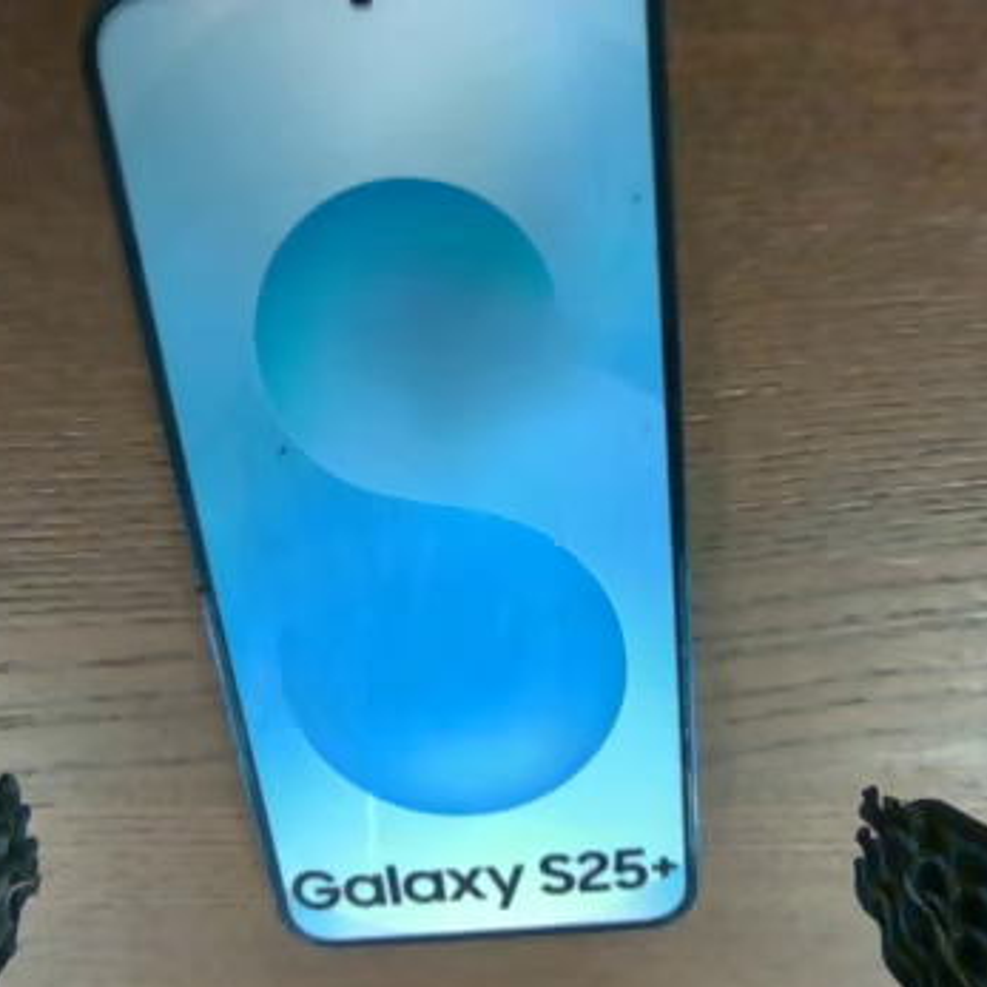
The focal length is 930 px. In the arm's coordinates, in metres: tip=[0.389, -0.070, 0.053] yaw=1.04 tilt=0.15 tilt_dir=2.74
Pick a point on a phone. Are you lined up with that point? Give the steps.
Phone: at (391, 160)
Going straight down, the gripper lands at: (466, 625)
Gap right in the picture: about -0.011 m
Gap up in the picture: about 0.069 m
Picture right, in the arm's axes = (cos(yaw), sin(yaw)) = (cos(1.04), sin(1.04)) = (0.506, 0.862)
Picture up, in the arm's axes = (-sin(yaw), cos(yaw)) = (-0.862, 0.506)
Move = gap right * picture right + gap up * picture up = -0.011 * (0.506, 0.862) + 0.069 * (-0.862, 0.506) = (-0.065, 0.025) m
New position = tip + move = (0.389, -0.070) + (-0.065, 0.025) = (0.324, -0.045) m
Distance to move = sqrt((-0.065)^2 + 0.025^2) = 0.070 m
Lined up (within 0.02 m)? 0.070 >= 0.02, so no
